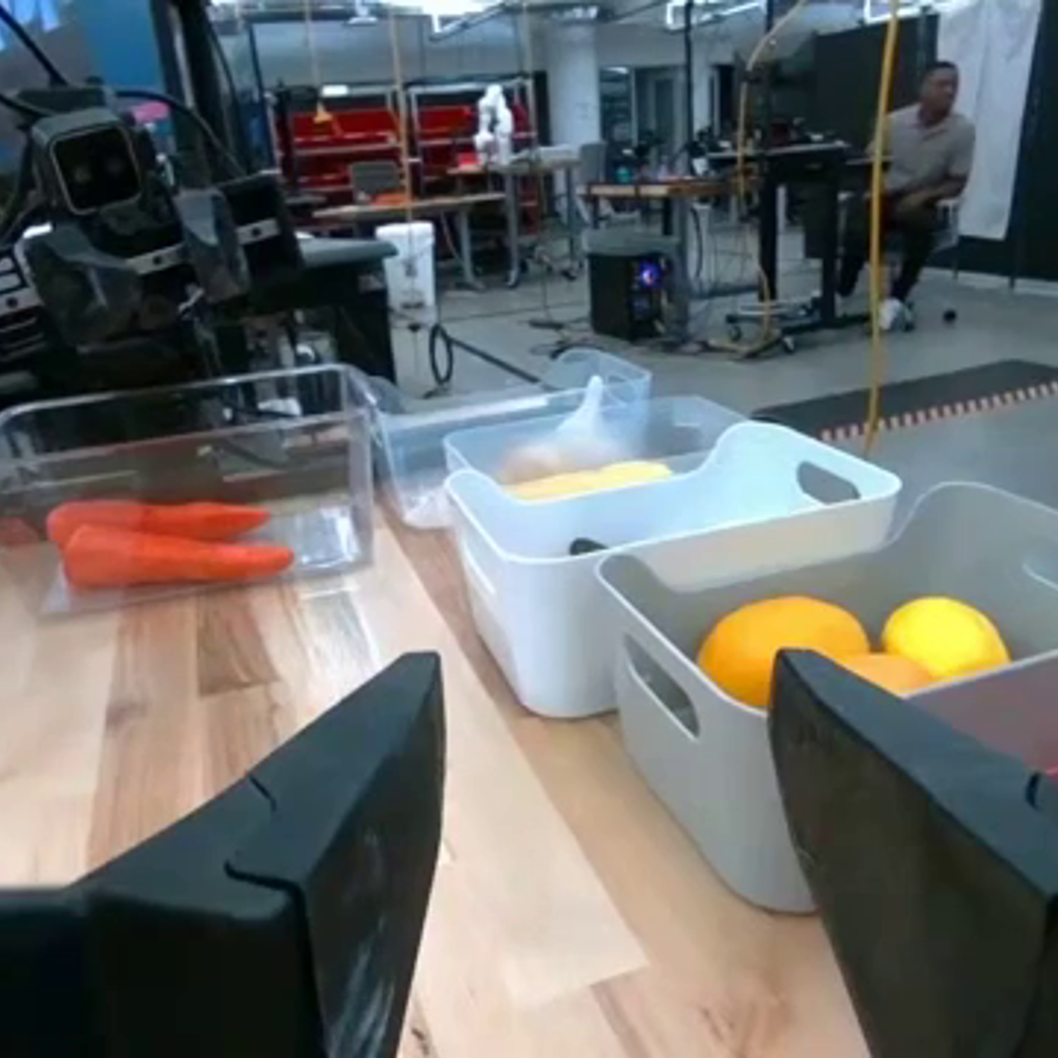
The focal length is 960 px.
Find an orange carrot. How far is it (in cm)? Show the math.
Pixel: (110, 556)
Edge pixels: (63, 556), (292, 556)
Span in the image = 292 − 63 = 229 px
Real span ≈ 13.4 cm
Depth = focal length × real span ÷ span in the image = 960 × 13.4 ÷ 229 = 56.2 cm
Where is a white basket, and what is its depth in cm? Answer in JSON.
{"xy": [718, 489], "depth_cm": 55.2}
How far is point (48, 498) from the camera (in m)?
0.554
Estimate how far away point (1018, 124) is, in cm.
547.4
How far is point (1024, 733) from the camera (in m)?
0.299
